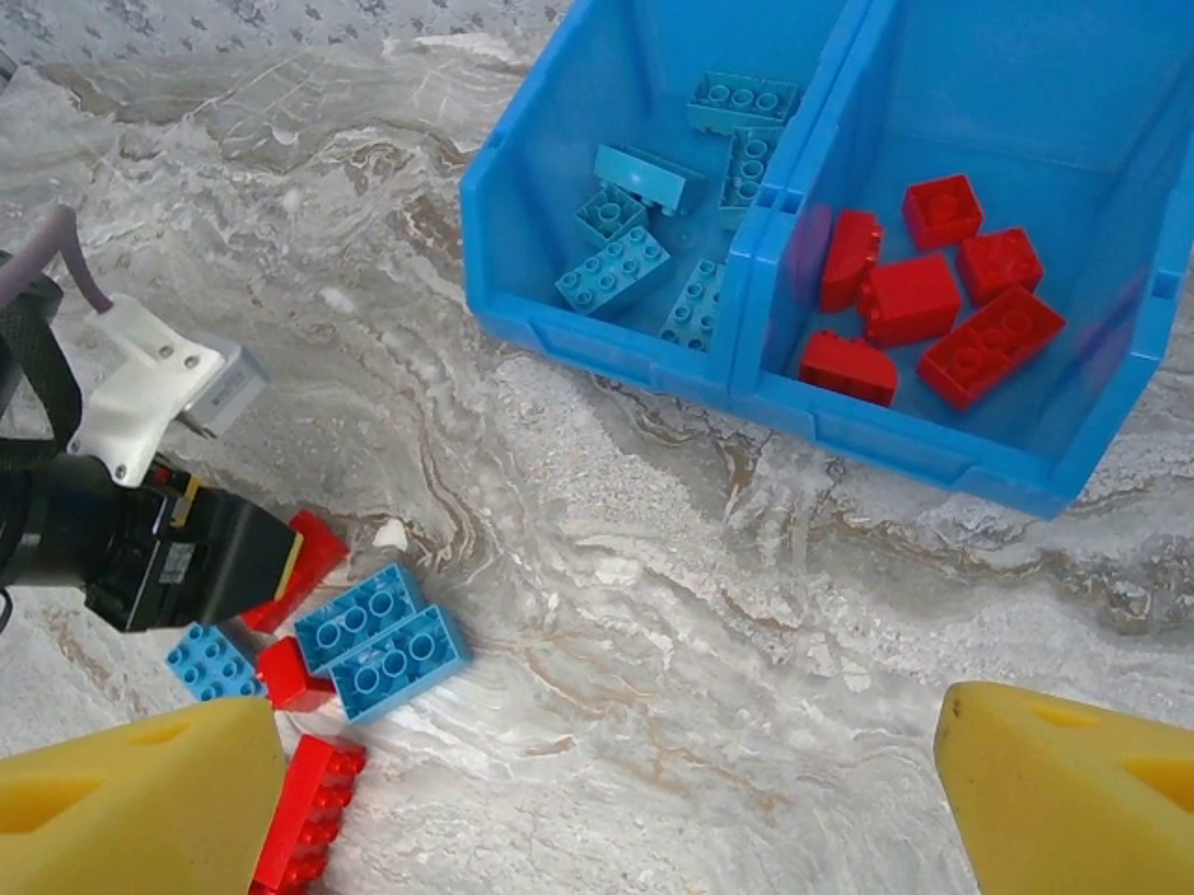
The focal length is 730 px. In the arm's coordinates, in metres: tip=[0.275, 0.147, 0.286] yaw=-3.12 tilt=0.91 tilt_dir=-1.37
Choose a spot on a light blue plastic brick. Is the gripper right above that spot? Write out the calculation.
Light blue plastic brick: at (403, 662)
Where the gripper would land: (735, 776)
Offset right in the picture ≈ -0.157 m
Offset up in the picture ≈ 0.054 m
Picture right, in the arm's axes = (cos(yaw), sin(yaw)) = (cos(-3.12), sin(-3.12)) = (-1.000, -0.022)
Picture up, in the arm's axes = (-sin(yaw), cos(yaw)) = (0.022, -1.000)
Move = offset right × picture right + offset up × picture up = -0.157 × (-1.000, -0.022) + 0.054 × (0.022, -1.000) = (0.158, -0.051) m
New position = tip + move = (0.275, 0.147) + (0.158, -0.051) = (0.433, 0.096) m
Distance to move = √(0.158² + (-0.051)²) = 0.166 m
Lined up (within 0.02 m)? 0.166 ≥ 0.02, so no
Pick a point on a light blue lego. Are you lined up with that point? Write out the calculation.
Light blue lego: at (631, 265)
Where the gripper would land: (735, 776)
Offset right in the picture ≈ -0.033 m
Offset up in the picture ≈ 0.273 m
Picture right, in the arm's axes = (cos(yaw), sin(yaw)) = (cos(-3.12), sin(-3.12)) = (-1.000, -0.022)
Picture up, in the arm's axes = (-sin(yaw), cos(yaw)) = (0.022, -1.000)
Move = offset right × picture right + offset up × picture up = -0.033 × (-1.000, -0.022) + 0.273 × (0.022, -1.000) = (0.039, -0.272) m
New position = tip + move = (0.275, 0.147) + (0.039, -0.272) = (0.314, -0.125) m
Distance to move = √(0.039² + (-0.272)²) = 0.275 m
Lined up (within 0.02 m)? 0.275 ≥ 0.02, so no
